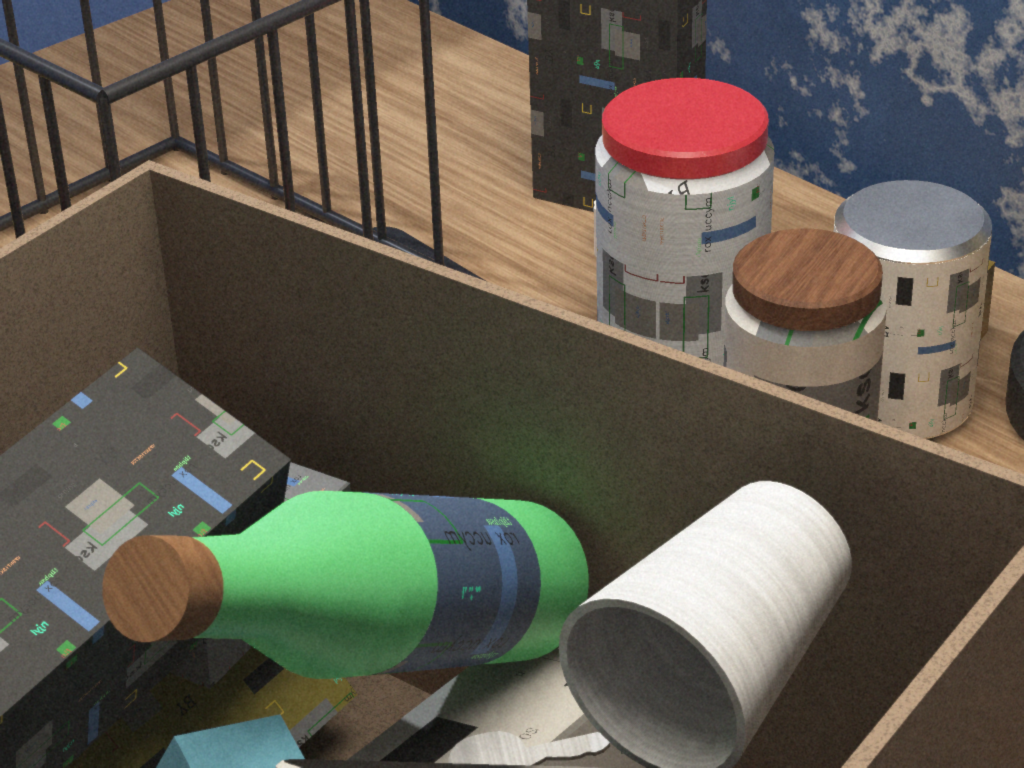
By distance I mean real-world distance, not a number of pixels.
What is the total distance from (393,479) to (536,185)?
0.434 metres

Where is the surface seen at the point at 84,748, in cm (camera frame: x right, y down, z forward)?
(-14.8, 12.6, 76.1)

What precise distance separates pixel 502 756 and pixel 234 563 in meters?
0.150

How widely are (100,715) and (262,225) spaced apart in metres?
0.204

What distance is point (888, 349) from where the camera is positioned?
104.5cm

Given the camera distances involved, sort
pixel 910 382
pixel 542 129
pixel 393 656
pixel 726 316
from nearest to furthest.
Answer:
pixel 393 656 < pixel 726 316 < pixel 910 382 < pixel 542 129

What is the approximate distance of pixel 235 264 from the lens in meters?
0.872

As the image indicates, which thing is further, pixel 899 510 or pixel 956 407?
pixel 956 407

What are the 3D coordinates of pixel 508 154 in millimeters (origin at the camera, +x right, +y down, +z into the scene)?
(-2, -139, 1331)

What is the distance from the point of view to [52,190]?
1.312 metres

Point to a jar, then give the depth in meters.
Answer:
(678, 207), 1.054 meters

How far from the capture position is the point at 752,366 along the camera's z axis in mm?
966

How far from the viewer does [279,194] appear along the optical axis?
4.216 feet

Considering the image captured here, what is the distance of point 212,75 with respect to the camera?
1283mm

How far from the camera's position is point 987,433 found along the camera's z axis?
1.082 m

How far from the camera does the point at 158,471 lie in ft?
2.471

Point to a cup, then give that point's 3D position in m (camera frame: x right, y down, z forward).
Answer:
(724, 604), at (0.064, 0.066, 0.658)

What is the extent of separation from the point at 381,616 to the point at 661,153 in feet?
1.377

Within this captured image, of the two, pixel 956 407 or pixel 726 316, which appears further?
pixel 956 407
